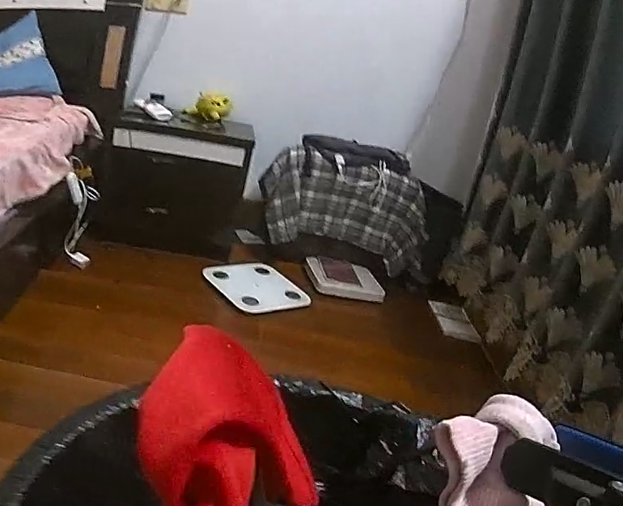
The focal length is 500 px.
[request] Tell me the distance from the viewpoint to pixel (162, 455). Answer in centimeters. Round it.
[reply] Pixel (162, 455) sits about 9 centimeters away.
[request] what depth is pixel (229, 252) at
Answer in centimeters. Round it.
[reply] Estimated at 182 centimeters.
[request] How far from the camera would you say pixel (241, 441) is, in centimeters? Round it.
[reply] About 10 centimeters from the camera.
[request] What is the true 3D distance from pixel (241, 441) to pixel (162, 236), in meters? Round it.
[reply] roughly 1.73 meters
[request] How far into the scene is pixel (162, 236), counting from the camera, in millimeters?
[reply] Approximately 1749 millimeters.
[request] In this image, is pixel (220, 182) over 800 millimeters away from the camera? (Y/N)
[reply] Y
